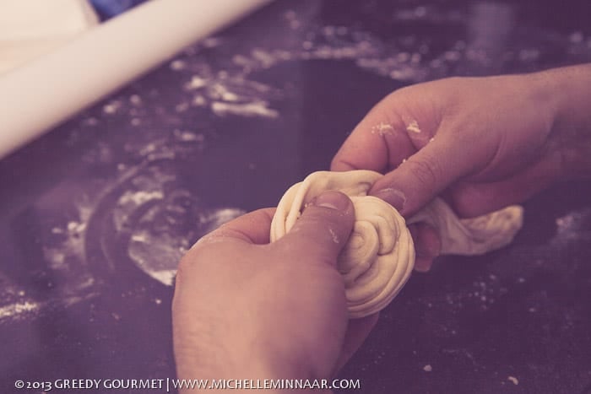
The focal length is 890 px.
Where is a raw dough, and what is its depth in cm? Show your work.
Location: (389, 235)
Edges: (271, 225), (509, 242)
Size in pixels = √((509 − 271)² + (242 − 225)²) = 239 px
True size ≈ 13.5 cm
Distance from the camera = focal length × true size / size in pixels = 890 × 13.5 / 239 = 50.3 cm
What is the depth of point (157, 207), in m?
0.644
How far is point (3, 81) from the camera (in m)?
0.651
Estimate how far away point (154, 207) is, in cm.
64.3
